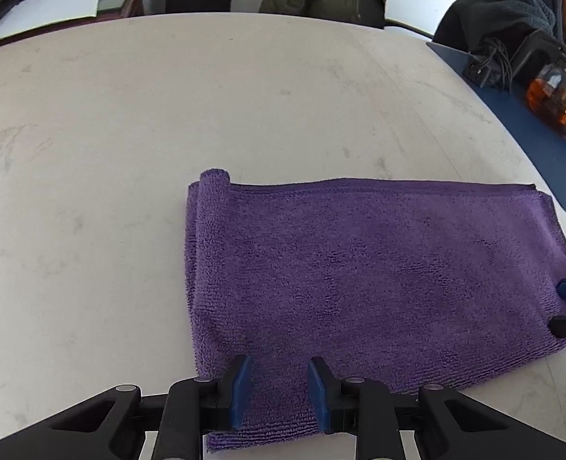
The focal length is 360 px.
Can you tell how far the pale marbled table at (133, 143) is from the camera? 10.2 inches.
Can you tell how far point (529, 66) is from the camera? 18.1 inches.
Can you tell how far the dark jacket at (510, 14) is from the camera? 21.0 inches.
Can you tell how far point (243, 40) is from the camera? 15.7 inches.
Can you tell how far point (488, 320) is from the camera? 7.8 inches.
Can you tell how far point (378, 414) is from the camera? 3.0 inches.
